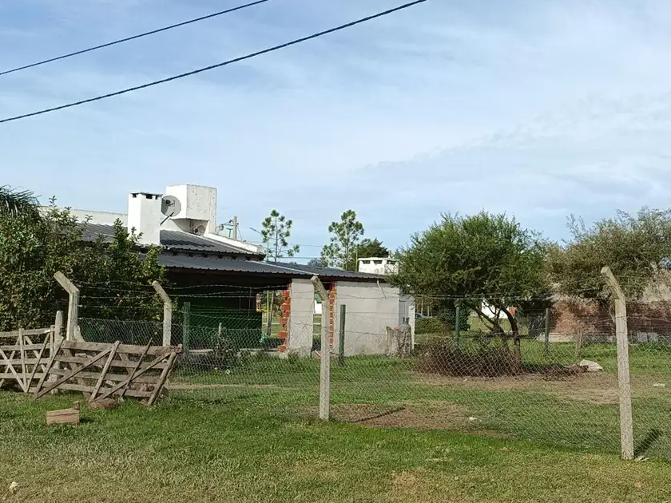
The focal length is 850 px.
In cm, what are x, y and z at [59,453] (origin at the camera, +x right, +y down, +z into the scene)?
(-280, 206, 851)

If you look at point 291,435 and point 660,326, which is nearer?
point 291,435

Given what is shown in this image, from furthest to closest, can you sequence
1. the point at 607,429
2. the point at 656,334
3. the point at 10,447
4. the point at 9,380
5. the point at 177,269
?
the point at 656,334
the point at 177,269
the point at 9,380
the point at 607,429
the point at 10,447

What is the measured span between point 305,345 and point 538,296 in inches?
269

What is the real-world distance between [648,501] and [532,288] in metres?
15.9

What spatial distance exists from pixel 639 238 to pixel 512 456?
981 inches

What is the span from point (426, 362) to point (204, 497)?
13.4m

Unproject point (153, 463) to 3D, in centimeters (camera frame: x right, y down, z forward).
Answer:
(-176, 205, 811)

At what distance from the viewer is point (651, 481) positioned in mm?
7482

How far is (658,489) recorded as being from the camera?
23.7ft

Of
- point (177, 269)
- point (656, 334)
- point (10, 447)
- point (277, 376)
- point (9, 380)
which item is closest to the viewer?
point (10, 447)

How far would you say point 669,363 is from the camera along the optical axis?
21.6 m

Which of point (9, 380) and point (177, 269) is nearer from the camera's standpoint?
point (9, 380)

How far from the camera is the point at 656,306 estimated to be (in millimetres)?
35854

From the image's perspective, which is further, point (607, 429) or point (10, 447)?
point (607, 429)

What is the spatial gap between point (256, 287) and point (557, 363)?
8.75m

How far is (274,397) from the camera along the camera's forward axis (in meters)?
13.7

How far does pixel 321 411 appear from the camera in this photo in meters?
10.8

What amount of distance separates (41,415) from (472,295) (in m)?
12.9

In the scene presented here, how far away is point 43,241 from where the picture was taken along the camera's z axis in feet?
52.2

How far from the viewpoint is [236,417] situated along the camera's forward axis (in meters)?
11.0

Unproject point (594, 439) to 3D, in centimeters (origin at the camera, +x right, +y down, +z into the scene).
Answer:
(301, 218, 984)

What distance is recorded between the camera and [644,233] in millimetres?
31453
